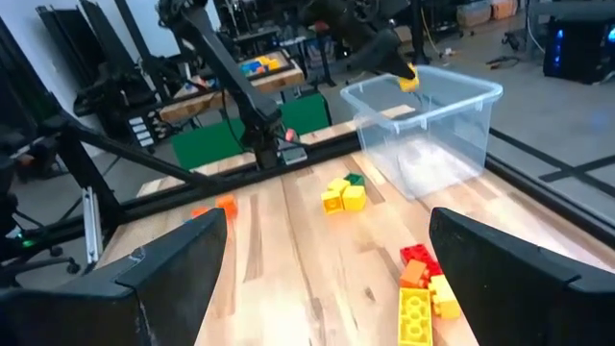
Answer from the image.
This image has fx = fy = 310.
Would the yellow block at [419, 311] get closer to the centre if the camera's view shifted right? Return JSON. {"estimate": "yes"}
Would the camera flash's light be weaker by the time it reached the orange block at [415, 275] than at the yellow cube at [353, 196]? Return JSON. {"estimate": "no"}
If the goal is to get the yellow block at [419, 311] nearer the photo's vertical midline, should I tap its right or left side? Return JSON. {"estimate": "right"}
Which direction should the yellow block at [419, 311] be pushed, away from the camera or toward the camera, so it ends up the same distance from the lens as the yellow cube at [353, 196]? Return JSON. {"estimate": "away from the camera"}
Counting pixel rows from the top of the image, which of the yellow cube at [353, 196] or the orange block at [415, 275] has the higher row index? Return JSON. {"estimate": "the orange block"}
